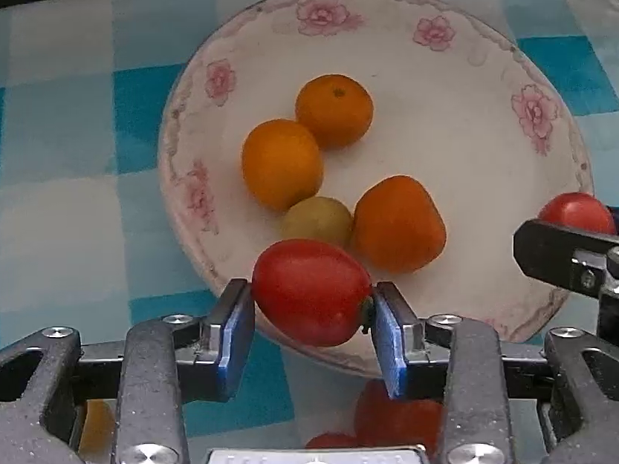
Prompt: would the oval tomato near 310,289 be more than 1.8 inches across
Response: No.

Prompt: Looking at this photo, what's the depth of the oval tomato near 310,289?
Response: 5.5 inches.

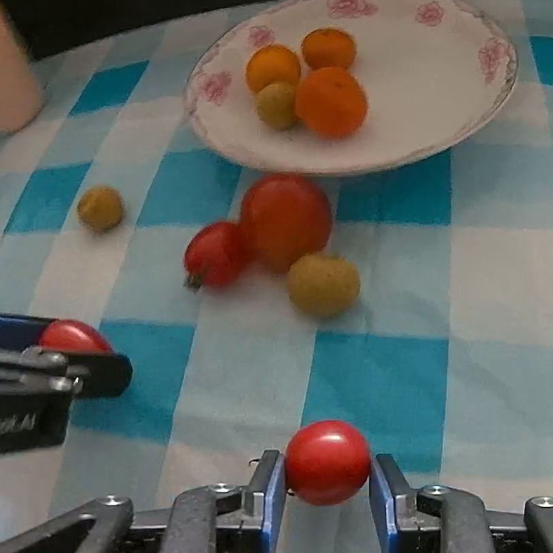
Prompt: would the medium tomato near 285,218 be more than 0.71 inches across
Response: Yes.

Prompt: Looking at this photo, what's the depth of the medium tomato near 285,218?
Response: 8.1 inches.

